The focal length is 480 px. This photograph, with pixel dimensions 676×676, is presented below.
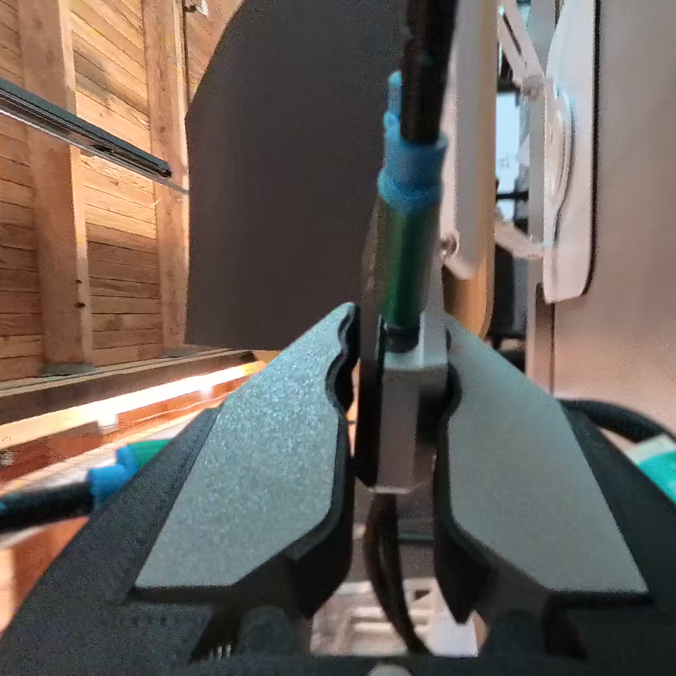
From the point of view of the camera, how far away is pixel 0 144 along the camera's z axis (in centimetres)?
312.8

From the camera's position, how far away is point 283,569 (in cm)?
6.7

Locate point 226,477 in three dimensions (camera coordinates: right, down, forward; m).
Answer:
(-0.018, 0.023, 0.081)

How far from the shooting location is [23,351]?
3215 millimetres

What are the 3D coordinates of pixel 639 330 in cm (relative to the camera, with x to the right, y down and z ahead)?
(14.7, -0.3, 21.9)

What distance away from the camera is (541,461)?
0.256 feet

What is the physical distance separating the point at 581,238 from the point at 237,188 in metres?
0.302

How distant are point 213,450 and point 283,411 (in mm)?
15

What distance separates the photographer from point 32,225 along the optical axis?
329.9 cm

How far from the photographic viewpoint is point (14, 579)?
3098 millimetres

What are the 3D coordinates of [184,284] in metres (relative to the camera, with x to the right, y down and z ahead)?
(-1.309, -0.456, 4.511)

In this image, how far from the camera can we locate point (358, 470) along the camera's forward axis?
0.106 metres

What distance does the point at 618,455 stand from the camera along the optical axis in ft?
0.255

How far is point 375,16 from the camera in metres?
0.312
